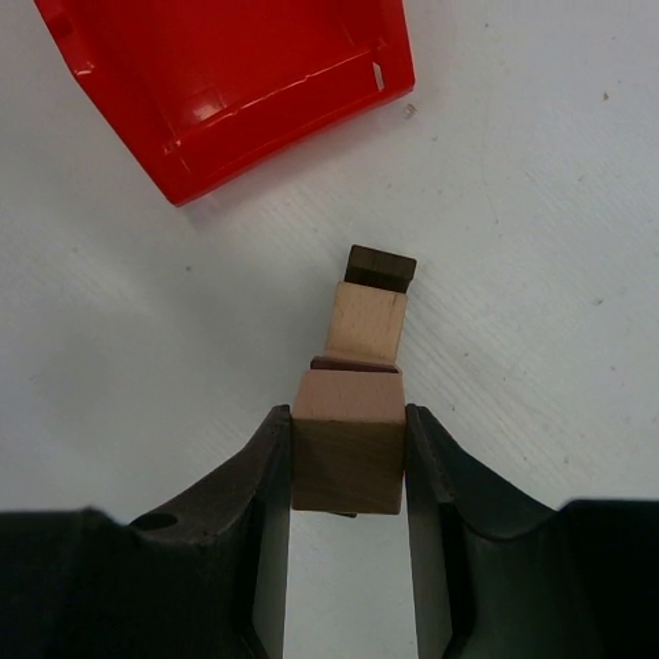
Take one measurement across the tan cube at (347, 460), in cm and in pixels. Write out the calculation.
True size ~ 4.0 cm
Edges: (345, 512), (351, 371)
Size in the image = sqrt((351 - 345)**2 + (512 - 371)**2) = 141 px
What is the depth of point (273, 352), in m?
0.252
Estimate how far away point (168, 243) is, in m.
0.247
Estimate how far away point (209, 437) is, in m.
0.254
